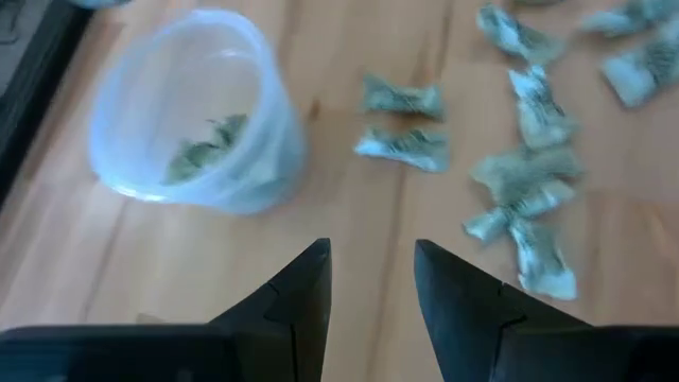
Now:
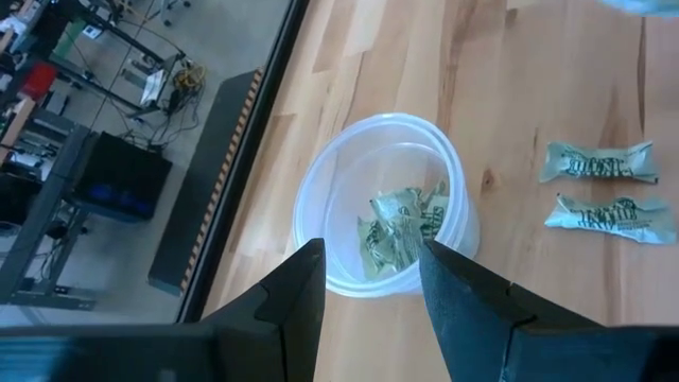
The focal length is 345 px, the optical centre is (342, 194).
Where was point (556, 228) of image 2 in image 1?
[364, 155]
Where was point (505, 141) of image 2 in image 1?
[335, 74]
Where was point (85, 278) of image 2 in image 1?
out of view
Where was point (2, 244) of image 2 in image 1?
out of view
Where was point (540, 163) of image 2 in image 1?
[359, 96]
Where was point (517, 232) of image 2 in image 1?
[333, 159]
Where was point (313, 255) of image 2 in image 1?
on the gripper
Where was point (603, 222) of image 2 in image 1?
[399, 151]
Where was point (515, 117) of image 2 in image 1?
[346, 52]
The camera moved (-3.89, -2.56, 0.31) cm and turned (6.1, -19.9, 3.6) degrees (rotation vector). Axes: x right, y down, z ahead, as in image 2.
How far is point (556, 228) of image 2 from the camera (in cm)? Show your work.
Same point in image 1: (364, 155)
Lens distortion: small
Without the rotation = (364, 155) rotated by (-6.1, 19.9, -3.6) degrees = (490, 185)
Parallax in x = 490 − 556 = -66 px
Pixels from centre = 490 − 342 = 148 px
Depth = (focal length × move right − pixels from centre × move ahead) / parallax = (345 × (-3.89) − 148 × 0.31) / (-66) = (-1342.05 − 45.88) / (-66) = -1387.93 / (-66) = 21.0 cm
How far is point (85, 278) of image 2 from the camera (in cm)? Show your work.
Same point in image 1: out of view, so can't triangulate
Depth ≈ 263.2 cm
